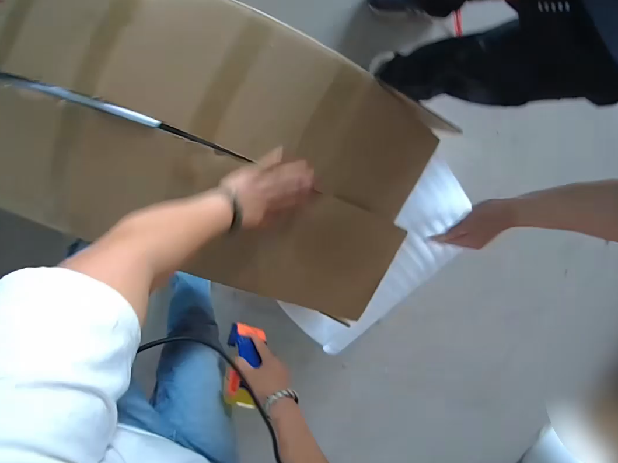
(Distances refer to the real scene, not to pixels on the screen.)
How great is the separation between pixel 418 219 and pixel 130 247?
679 millimetres

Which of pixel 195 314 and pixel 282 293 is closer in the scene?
pixel 282 293

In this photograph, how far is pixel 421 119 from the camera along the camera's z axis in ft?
2.006

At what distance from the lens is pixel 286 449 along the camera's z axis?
421mm

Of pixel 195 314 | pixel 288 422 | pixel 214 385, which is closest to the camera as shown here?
pixel 288 422

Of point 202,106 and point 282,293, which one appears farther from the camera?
point 282,293

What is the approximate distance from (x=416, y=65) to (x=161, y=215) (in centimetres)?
69.4

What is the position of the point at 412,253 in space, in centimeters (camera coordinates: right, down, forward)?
(25.2, 5.0, 85.2)

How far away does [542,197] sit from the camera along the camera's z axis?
46.5cm

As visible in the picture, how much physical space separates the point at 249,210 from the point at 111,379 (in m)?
0.376

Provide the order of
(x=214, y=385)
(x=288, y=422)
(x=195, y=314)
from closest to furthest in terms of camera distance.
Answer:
(x=288, y=422), (x=214, y=385), (x=195, y=314)

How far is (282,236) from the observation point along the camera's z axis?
0.606 metres

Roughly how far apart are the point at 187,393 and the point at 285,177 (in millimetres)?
402

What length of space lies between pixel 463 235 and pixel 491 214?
0.061 m

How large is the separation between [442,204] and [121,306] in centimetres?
74.8

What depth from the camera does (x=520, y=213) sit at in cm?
48.9

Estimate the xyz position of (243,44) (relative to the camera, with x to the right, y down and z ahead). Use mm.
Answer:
(-96, -270, 462)

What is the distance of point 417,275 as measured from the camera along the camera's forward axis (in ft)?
2.918

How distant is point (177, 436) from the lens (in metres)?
0.440

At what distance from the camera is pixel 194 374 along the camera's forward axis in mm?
595

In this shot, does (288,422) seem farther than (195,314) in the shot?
No

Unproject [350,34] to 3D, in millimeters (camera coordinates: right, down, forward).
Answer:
(110, -570, 921)

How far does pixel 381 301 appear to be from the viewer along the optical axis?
889 millimetres
